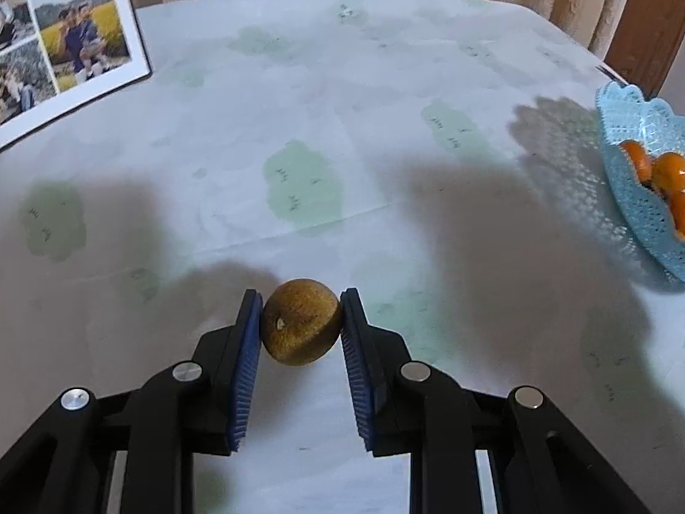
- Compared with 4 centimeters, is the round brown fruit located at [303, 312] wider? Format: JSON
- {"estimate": false}
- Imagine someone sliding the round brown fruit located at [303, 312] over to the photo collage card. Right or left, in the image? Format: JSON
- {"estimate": "left"}
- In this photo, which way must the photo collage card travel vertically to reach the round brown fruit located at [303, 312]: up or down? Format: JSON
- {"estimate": "down"}
